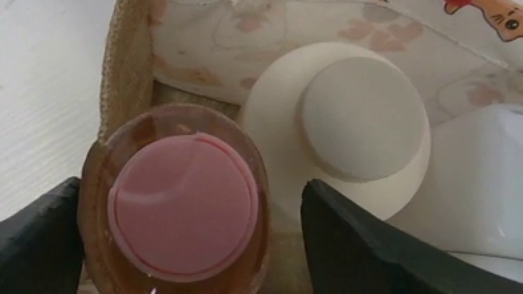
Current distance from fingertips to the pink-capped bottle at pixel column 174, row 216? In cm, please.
Roughly 4 cm.
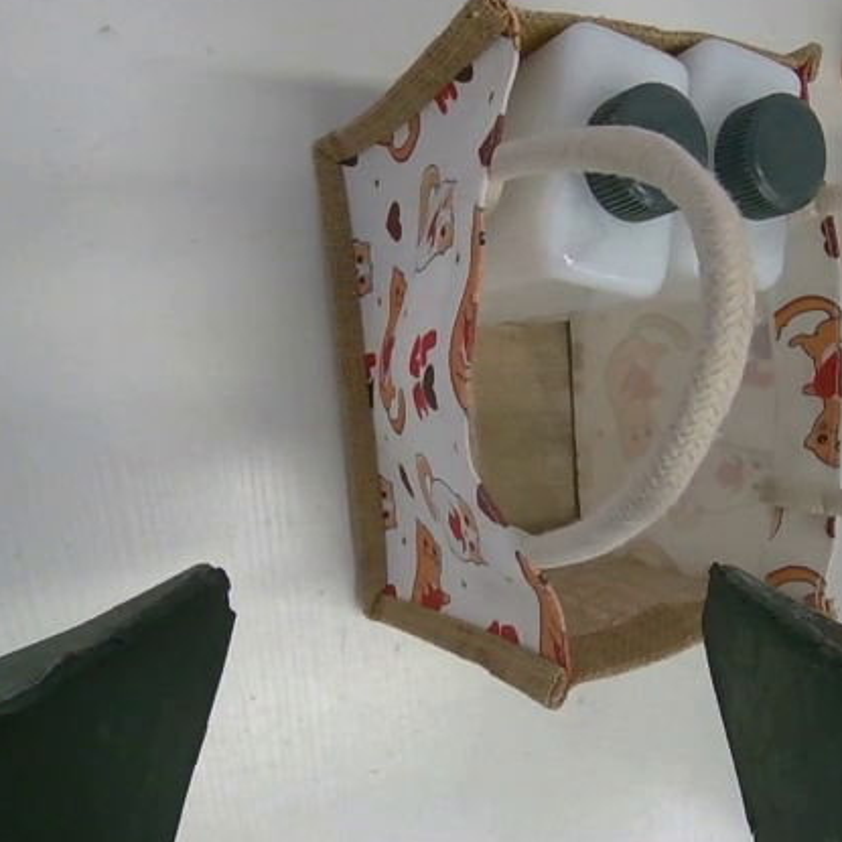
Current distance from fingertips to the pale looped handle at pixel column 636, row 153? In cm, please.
Roughly 9 cm.
